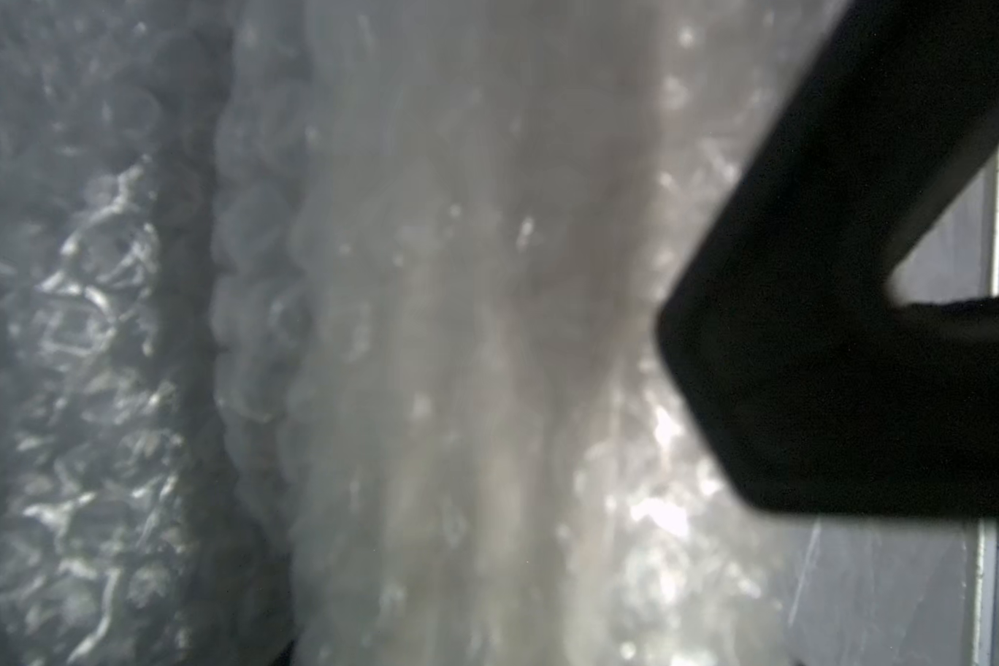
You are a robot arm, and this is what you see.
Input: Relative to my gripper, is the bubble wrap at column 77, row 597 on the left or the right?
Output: From what I can see, left.
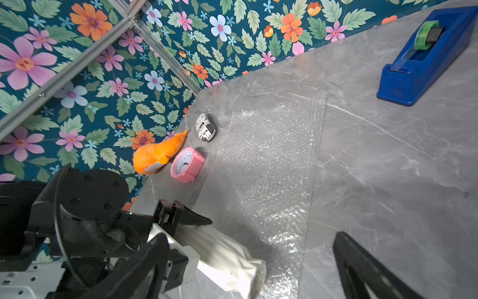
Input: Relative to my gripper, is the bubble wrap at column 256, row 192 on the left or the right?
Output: From what I can see, right.
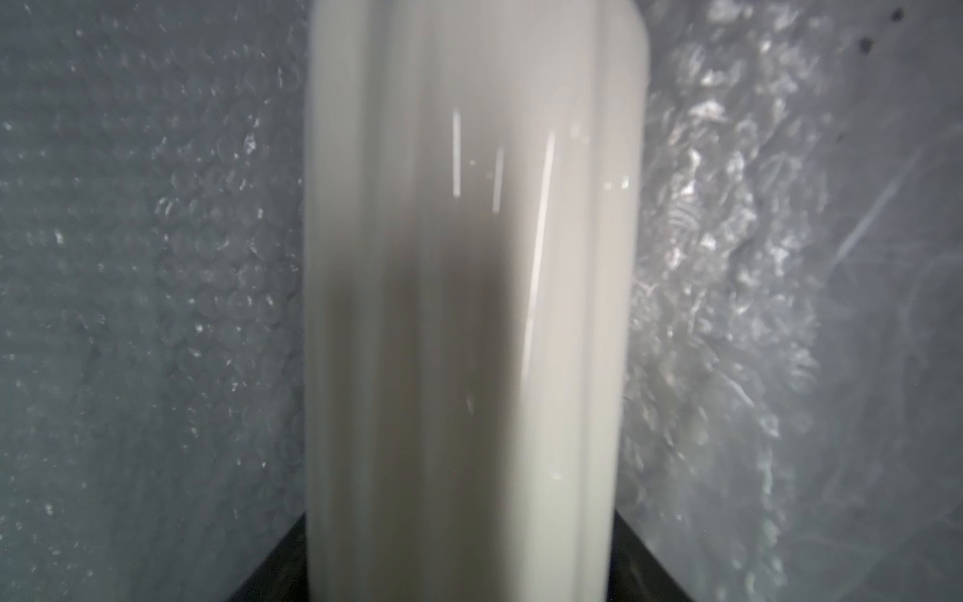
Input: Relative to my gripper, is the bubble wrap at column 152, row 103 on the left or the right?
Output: From what I can see, left.
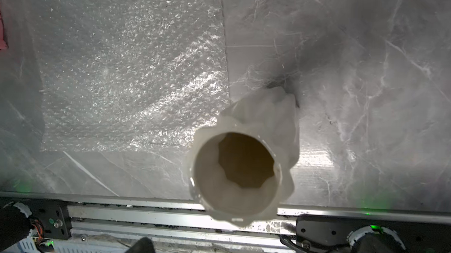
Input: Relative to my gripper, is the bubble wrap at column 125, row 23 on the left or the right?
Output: From what I can see, left.
